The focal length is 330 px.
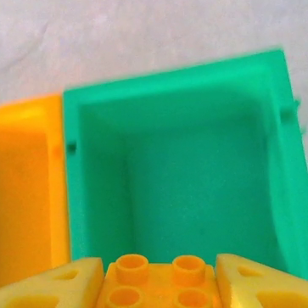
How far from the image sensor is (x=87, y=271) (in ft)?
0.263

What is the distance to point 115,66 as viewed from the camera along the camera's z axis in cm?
27.0

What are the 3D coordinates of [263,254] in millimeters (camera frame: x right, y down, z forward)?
(72, 66, 220)

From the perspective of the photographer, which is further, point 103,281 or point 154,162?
point 154,162

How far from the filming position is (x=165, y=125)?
0.238 metres

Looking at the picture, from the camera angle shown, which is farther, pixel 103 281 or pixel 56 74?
pixel 56 74

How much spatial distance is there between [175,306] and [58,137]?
0.435 feet

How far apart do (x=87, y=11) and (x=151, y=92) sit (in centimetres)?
15.1

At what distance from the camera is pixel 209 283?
84 mm

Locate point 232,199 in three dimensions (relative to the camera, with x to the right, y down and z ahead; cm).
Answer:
(5.4, 3.1, 23.0)

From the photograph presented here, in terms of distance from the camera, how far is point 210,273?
0.087 meters

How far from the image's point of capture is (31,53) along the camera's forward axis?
0.293 m

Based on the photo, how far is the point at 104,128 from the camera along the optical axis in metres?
0.217

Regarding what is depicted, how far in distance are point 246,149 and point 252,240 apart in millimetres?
61

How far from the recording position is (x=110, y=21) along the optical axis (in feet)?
0.909

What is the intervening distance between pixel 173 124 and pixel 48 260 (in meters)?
0.141

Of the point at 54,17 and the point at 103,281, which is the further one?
the point at 54,17
